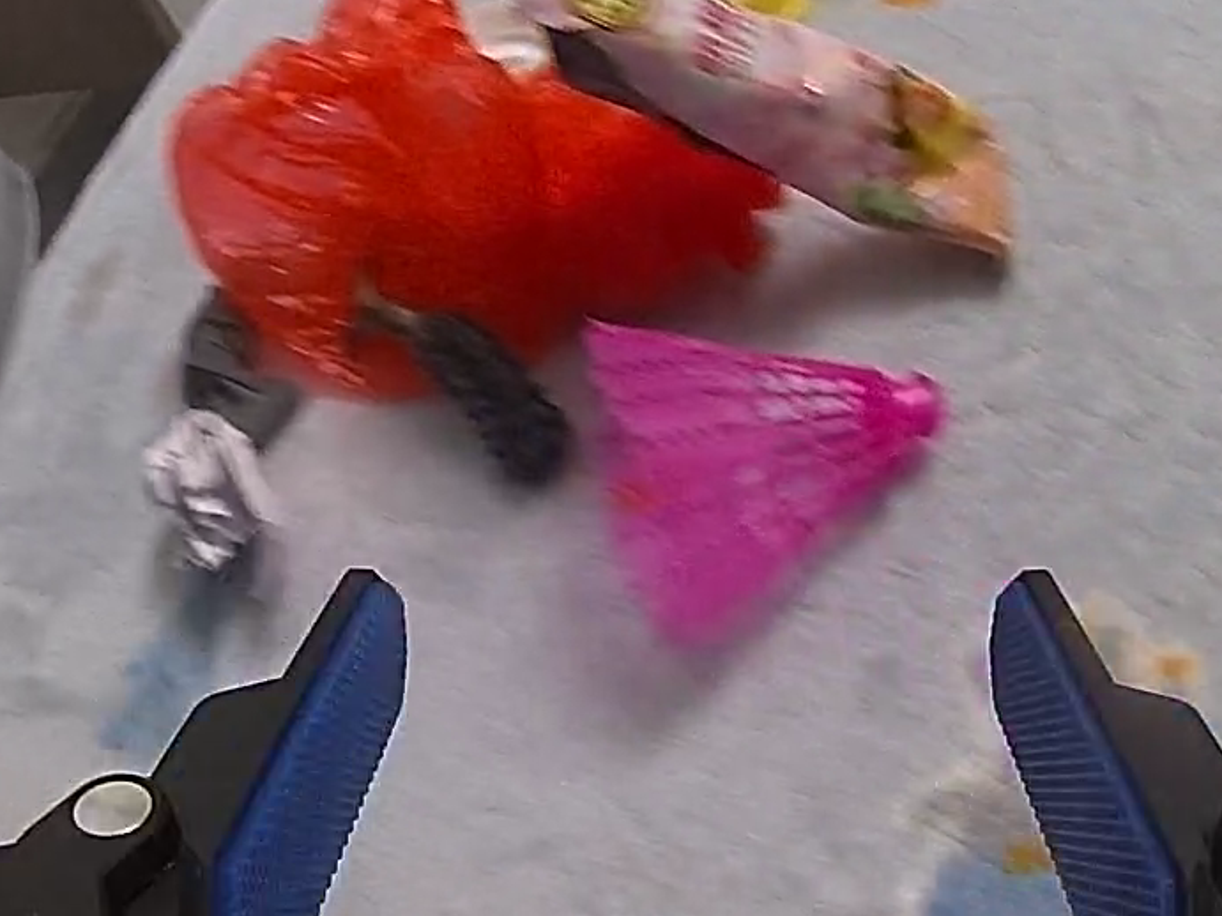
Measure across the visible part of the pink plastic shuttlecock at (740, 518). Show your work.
Real size ≈ 5.9 cm
Edge pixels: (721, 639), (767, 355)
Size in pixels = √((767 − 721)² + (639 − 355)²) = 288 px
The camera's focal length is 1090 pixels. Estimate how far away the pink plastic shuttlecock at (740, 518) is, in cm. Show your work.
Distance = focal length × real size / size in pixels = 1090 × 5.9 / 288 = 22.3 cm
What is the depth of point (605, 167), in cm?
23.8
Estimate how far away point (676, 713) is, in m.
0.209
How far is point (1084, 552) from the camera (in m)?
0.210
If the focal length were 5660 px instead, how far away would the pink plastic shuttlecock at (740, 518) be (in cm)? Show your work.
Distance = focal length × real size / size in pixels = 5660 × 5.9 / 288 = 116.0 cm
